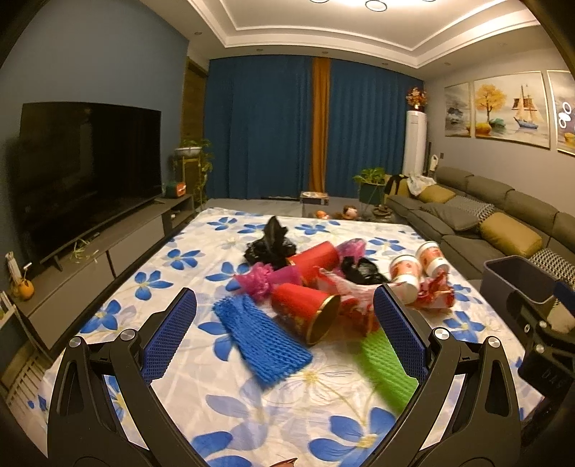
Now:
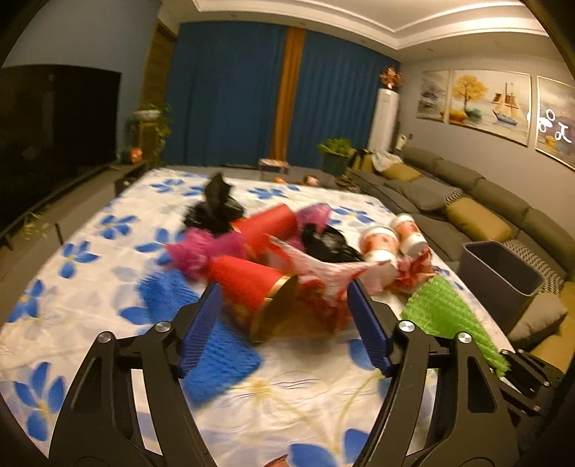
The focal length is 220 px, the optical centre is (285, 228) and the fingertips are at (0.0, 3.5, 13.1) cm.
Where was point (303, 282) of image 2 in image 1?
[344, 300]
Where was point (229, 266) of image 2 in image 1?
[288, 290]
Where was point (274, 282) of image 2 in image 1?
[322, 301]
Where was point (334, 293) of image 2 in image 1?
[364, 305]
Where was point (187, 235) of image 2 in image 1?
[253, 268]
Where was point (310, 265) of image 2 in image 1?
[349, 287]
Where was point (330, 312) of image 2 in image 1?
[363, 321]
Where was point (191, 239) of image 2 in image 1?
[257, 271]
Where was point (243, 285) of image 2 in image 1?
[299, 303]
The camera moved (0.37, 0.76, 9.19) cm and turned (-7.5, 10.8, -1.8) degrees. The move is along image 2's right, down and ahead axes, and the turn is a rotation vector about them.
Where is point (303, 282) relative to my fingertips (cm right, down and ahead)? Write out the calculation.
In image 1: (344, 300)
Lens distortion: too large to triangulate
Estimated depth ≈ 22.6 cm
Right of the camera ≈ 2.0 cm
Down from the camera ≈ 5.7 cm
Offset = (right, down, depth) − fingertips = (2.0, 5.7, 22.6) − (0.0, 3.5, 13.1) = (2.0, 2.2, 9.5) cm
If I closed now, would that point be between the fingertips? no
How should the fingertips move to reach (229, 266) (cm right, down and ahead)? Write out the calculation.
In image 1: (288, 290)
Lens distortion: too large to triangulate
Estimated depth ≈ 23.4 cm
Right of the camera ≈ -6.2 cm
Down from the camera ≈ 4.1 cm
Offset = (right, down, depth) − fingertips = (-6.2, 4.1, 23.4) − (0.0, 3.5, 13.1) = (-6.2, 0.6, 10.3) cm
If I closed now, would that point be between the fingertips? no
